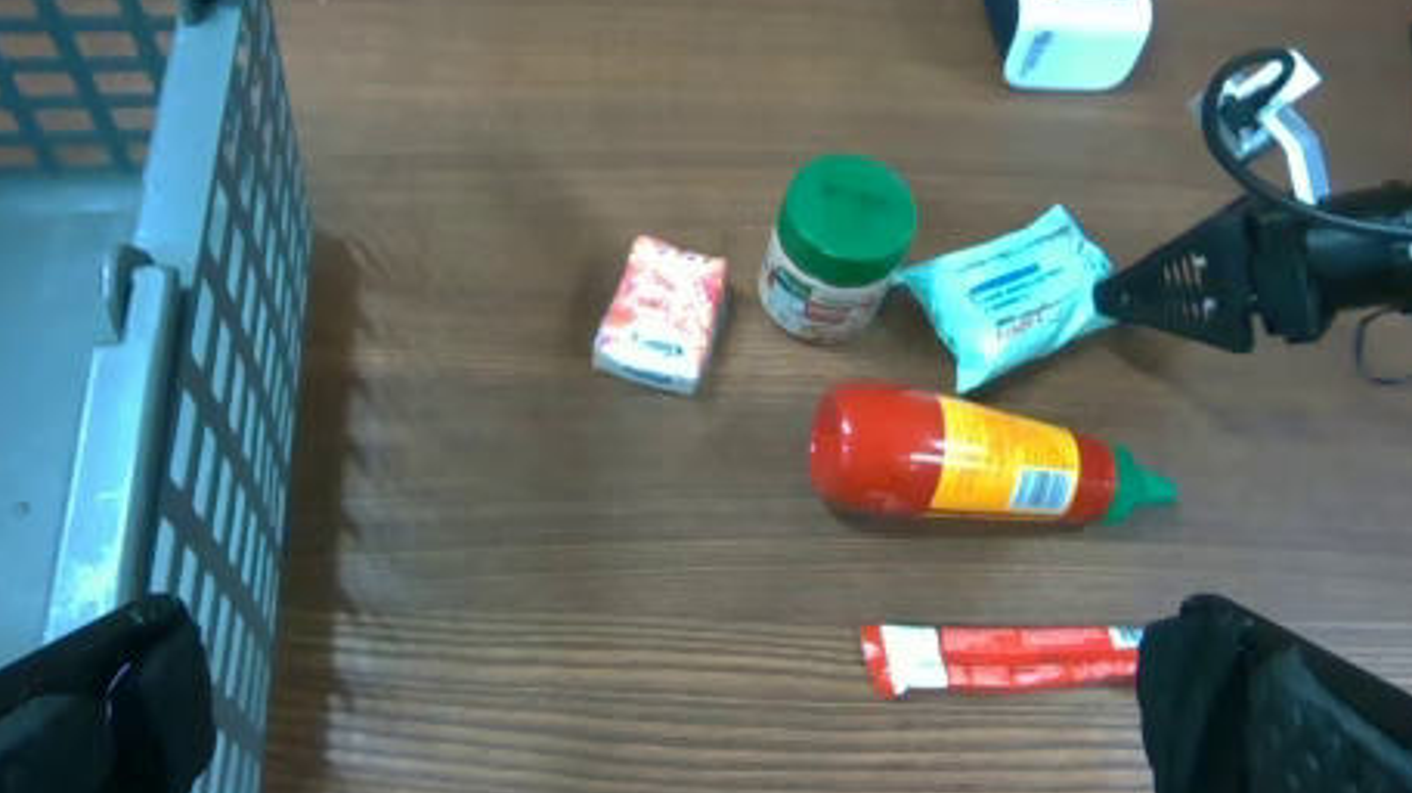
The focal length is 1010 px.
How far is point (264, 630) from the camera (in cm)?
38.6
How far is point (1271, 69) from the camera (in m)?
0.479
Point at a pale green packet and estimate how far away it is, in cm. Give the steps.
Position in the image: (1007, 292)
Endpoints: (990, 243), (1041, 353)
Apparent span = sqrt((1041 - 990)^2 + (353 - 243)^2) = 121 px
Physical span: about 6.6 cm
Distance from the camera = focal length * physical span / apparent span = 1010 * 6.6 / 121 = 55.1 cm
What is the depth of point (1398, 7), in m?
0.755
